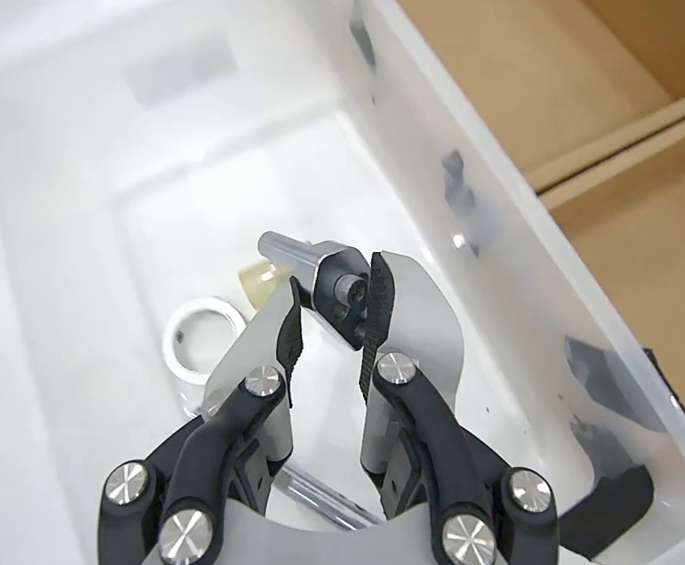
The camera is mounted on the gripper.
**Camera distance of the spot at pixel (672, 359)? Reply in plain English.**
From the lens, the spot at pixel (672, 359) is about 22.2cm away.

**depth of the spot at pixel (30, 288)
Reply in plain English.**
In camera coordinates, the spot at pixel (30, 288) has a depth of 25.5cm.

**distance from the yellowish cap at pixel (256, 279) to the spot at pixel (672, 359)? Reply in plain English.**
The spot at pixel (672, 359) lies at a distance from the yellowish cap at pixel (256, 279) of about 26.1cm.

**Measured from the camera, is the yellowish cap at pixel (256, 279) farther than the small metal fitting at pixel (327, 285)?**
Yes.

**Depth estimate for the spot at pixel (510, 75), please. Reply in plain English.**
Relative to the camera, the spot at pixel (510, 75) sits at a depth of 27.9cm.

**What is the distance between the camera and the spot at pixel (629, 191)? Reply in plain English.**
The distance from the camera to the spot at pixel (629, 191) is 23.4cm.

**Depth reading at the spot at pixel (617, 191)? Reply in plain English.**
Looking through the camera, the spot at pixel (617, 191) is about 21.9cm away.

**Which is nearer to us in this shot, the spot at pixel (359, 314) or the spot at pixel (413, 311)? Reply in plain English.**
Of the spot at pixel (359, 314) and the spot at pixel (413, 311), the one in front from the camera's view is the spot at pixel (413, 311).

